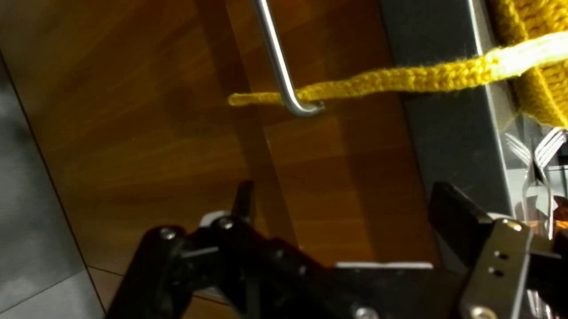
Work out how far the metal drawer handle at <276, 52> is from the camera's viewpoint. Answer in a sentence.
It's 19.2 cm away.
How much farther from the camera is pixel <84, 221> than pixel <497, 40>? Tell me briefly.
Close to 49.3 cm.
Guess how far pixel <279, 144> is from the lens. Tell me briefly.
Looks like 25.5 cm.
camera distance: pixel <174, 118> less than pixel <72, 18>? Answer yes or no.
yes
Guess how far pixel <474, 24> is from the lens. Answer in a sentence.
Its depth is about 14.9 cm.
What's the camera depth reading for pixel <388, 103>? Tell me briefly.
Roughly 18.7 cm.
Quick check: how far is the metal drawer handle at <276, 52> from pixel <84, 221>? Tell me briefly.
Close to 67.0 cm.
